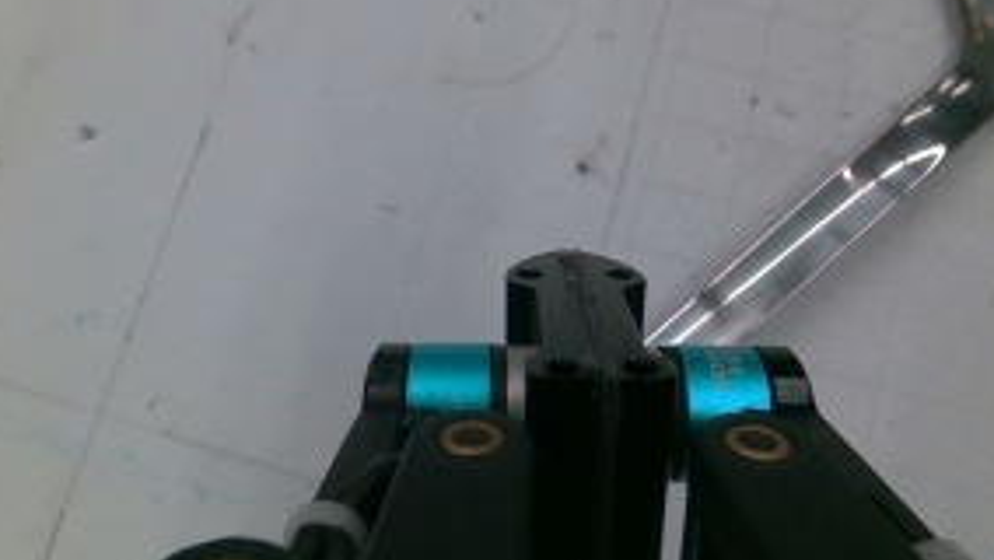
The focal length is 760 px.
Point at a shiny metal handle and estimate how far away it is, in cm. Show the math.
Position in the image: (873, 183)
Edge pixels: (806, 200), (845, 245)
Size in the image = √((845 − 806)² + (245 − 200)²) = 60 px
True size ≈ 1.6 cm
Depth = focal length × true size ÷ size in the image = 760 × 1.6 ÷ 60 = 20.3 cm
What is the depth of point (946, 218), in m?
0.206
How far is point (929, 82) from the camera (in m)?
0.214
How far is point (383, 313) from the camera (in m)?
0.216
